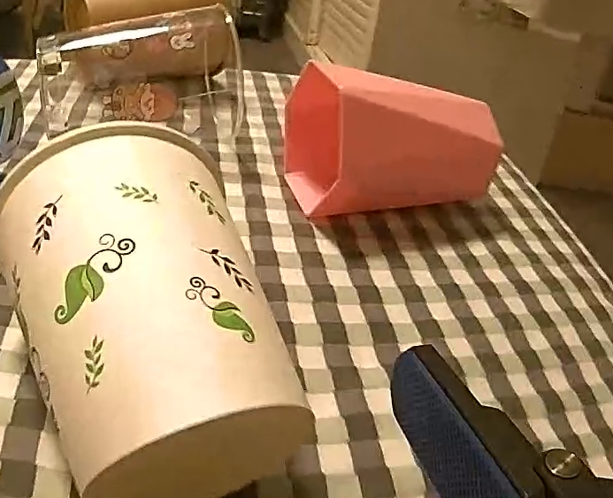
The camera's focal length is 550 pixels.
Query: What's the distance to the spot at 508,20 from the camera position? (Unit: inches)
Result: 47.3
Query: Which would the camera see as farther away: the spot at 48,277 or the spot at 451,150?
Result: spot at 451,150
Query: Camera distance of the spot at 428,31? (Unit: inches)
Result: 46.8
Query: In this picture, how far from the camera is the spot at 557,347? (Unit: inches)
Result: 8.0
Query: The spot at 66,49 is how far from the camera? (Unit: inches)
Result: 8.7
